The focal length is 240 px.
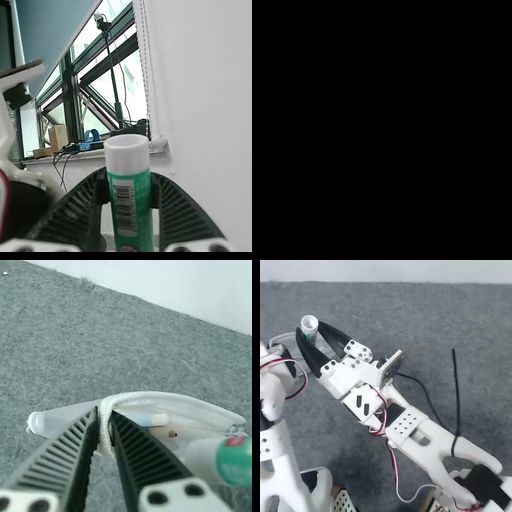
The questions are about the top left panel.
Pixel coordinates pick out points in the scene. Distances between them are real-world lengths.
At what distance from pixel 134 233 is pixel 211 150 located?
1.413ft

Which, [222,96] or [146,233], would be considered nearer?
[146,233]

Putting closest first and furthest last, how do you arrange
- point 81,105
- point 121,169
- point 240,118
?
point 121,169 < point 240,118 < point 81,105

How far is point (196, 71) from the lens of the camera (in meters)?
0.522

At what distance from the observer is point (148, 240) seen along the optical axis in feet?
0.403

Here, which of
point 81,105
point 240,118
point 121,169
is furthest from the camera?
point 81,105

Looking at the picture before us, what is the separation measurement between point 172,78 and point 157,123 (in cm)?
12.9

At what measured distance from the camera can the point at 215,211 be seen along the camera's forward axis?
508mm

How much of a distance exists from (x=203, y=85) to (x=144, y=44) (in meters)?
0.224

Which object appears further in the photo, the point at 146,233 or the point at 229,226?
the point at 229,226

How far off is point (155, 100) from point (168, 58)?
0.114 m

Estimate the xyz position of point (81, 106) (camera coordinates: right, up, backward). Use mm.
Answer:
(-227, 99, -1240)

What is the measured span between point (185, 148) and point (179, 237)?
1.656 ft

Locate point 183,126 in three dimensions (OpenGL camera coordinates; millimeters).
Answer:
(141, -1, -568)

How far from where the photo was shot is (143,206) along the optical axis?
0.384 feet

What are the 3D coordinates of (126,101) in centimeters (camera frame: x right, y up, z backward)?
(0.3, 10.1, -97.8)

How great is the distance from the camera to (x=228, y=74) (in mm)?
460

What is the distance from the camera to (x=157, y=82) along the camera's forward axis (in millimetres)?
620

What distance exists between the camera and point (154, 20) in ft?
1.992

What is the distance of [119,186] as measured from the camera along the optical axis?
0.375ft

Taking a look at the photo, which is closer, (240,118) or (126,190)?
(126,190)

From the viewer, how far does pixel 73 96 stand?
1.234 meters

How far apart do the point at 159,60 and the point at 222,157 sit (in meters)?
0.289
